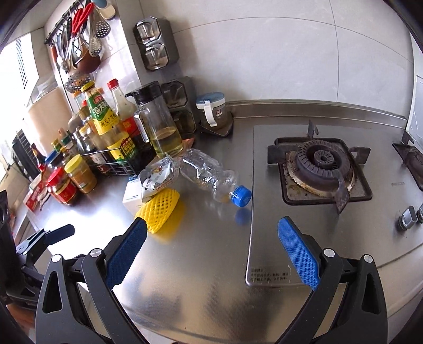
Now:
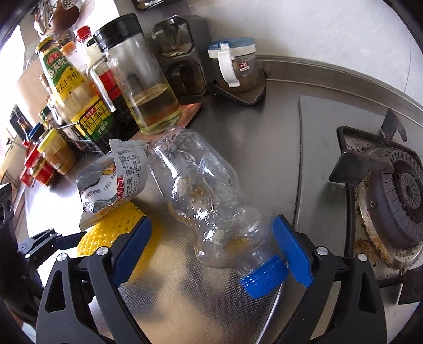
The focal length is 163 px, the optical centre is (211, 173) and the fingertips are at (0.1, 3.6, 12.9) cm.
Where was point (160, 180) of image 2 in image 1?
[186, 171]
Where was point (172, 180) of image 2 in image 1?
[195, 169]
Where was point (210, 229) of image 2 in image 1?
[214, 180]
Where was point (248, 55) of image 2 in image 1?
[221, 105]
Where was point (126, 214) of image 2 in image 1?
[169, 192]
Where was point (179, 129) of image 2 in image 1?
[192, 149]
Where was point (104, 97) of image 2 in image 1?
[142, 133]
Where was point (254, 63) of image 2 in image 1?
[225, 109]
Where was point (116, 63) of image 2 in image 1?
[147, 113]
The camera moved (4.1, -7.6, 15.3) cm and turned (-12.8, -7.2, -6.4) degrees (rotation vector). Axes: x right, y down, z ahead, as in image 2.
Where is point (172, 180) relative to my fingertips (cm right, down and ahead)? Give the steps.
In image 1: (195, 169)
Lens distortion: small
With the camera's turn undone = (195, 169) rotated by (12.8, 7.2, 6.4) degrees = (218, 131)
Disparity in y = 131 − 180 = -49 px
Pixels from centre = 131 − 173 = -42 px
Depth = (focal length × move down − pixels from centre × move ahead) ÷ disparity = (163 × (-7.6) − (-42) × 15.3) ÷ (-49) = (-1238.8 − (-642.6)) ÷ (-49) = -596.2 ÷ (-49) = 12.2 cm
Right of the camera = (x − centre x) × depth ÷ focal length = (172 − 211) × 12.2 ÷ 163 = -2.9 cm
Down from the camera = (y − centre y) × depth ÷ focal length = (180 − 173) × 12.2 ÷ 163 = 0.5 cm
Offset = (right, down, depth) − fingertips = (-2.9, 0.5, 12.2) − (0.1, 3.6, 12.9) = (-3.0, -3.1, -0.7) cm
Between the fingers? no
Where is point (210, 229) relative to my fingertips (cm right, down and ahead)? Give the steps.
In image 1: (214, 180)
Lens distortion: small
With the camera's turn undone = (214, 180) rotated by (12.8, 7.2, 6.4) degrees = (236, 145)
Disparity in y = 145 − 229 = -84 px
Pixels from centre = 145 − 173 = -28 px
Depth = (focal length × move down − pixels from centre × move ahead) ÷ disparity = (163 × (-7.6) − (-28) × 15.3) ÷ (-84) = (-1238.8 − (-428.4)) ÷ (-84) = -810.4 ÷ (-84) = 9.6 cm
Right of the camera = (x − centre x) × depth ÷ focal length = (210 − 211) × 9.6 ÷ 163 = -0.1 cm
Down from the camera = (y − centre y) × depth ÷ focal length = (229 − 173) × 9.6 ÷ 163 = 3.3 cm
Offset = (right, down, depth) − fingertips = (-0.1, 3.3, 9.6) − (0.1, 3.6, 12.9) = (-0.2, -0.3, -3.3) cm
Between the fingers? maybe
